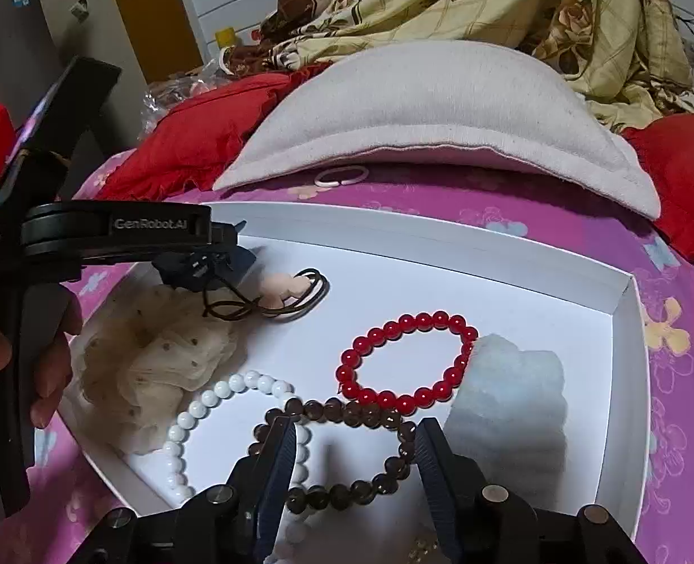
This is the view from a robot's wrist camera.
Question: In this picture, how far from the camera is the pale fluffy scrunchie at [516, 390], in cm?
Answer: That's 11.5 centimetres.

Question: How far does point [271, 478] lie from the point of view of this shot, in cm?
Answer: That's 7.8 centimetres.

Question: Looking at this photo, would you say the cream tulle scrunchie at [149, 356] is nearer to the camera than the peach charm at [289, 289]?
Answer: Yes

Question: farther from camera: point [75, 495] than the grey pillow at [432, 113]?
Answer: No

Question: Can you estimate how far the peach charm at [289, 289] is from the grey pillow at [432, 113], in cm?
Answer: I get 18.3 centimetres.

